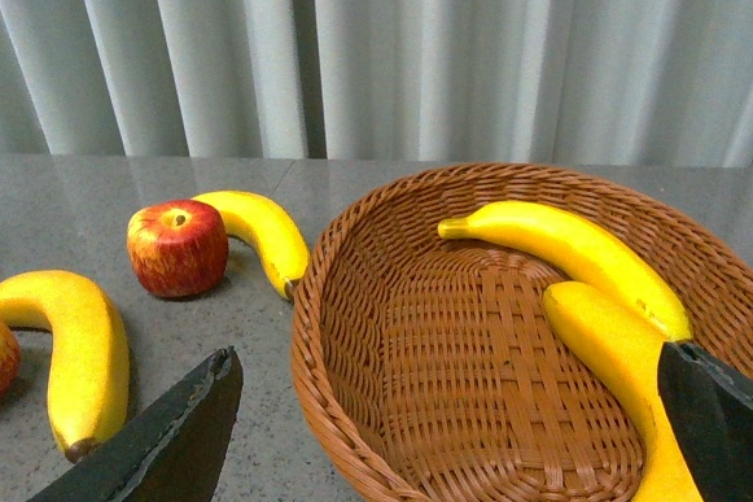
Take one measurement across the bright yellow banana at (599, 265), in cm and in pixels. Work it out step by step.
Physical span ≈ 15.6 cm
Endpoints: (476, 211), (680, 301)
Span in the image = √((680 − 476)² + (301 − 211)²) = 223 px
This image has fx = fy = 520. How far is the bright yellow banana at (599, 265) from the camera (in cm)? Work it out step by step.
Distance from the camera = focal length × physical span ÷ span in the image = 520 × 15.6 ÷ 223 = 36.4 cm
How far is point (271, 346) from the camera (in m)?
0.339
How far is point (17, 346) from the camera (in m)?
0.312
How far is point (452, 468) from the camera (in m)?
0.249
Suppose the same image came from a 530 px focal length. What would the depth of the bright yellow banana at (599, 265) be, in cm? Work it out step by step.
Distance from the camera = focal length × physical span ÷ span in the image = 530 × 15.6 ÷ 223 = 37.1 cm
